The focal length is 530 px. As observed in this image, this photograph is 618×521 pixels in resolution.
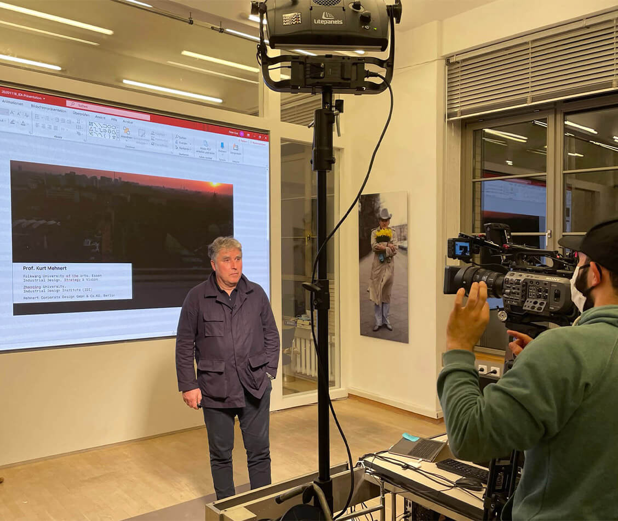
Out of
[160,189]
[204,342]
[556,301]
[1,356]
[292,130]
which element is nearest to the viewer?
[556,301]

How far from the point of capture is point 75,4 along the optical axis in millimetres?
3658

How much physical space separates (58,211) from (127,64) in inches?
47.8

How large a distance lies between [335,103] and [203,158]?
2986mm

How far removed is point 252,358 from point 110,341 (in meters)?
1.51

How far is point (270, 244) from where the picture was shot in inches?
181

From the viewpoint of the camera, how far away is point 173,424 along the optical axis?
405 centimetres

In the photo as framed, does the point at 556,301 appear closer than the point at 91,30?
Yes

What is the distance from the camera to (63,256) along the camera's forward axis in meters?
3.53

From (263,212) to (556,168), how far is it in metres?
2.33

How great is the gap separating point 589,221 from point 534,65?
121 cm

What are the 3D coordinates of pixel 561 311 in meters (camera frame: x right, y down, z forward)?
(0.57, 0.11, 1.20)

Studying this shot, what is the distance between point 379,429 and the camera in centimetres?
420

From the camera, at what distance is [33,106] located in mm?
3457

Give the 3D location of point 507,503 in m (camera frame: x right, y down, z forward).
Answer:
(0.43, 0.52, 1.14)

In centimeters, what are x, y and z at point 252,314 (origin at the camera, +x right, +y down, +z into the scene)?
(-30, 28, 280)

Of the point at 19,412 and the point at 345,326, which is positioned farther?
the point at 345,326

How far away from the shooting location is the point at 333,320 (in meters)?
5.18

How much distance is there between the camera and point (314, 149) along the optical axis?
133 centimetres

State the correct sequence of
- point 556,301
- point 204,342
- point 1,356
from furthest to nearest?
point 1,356, point 204,342, point 556,301

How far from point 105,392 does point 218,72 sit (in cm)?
262

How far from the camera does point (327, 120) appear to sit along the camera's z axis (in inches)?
51.9

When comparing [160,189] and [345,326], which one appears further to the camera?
[345,326]
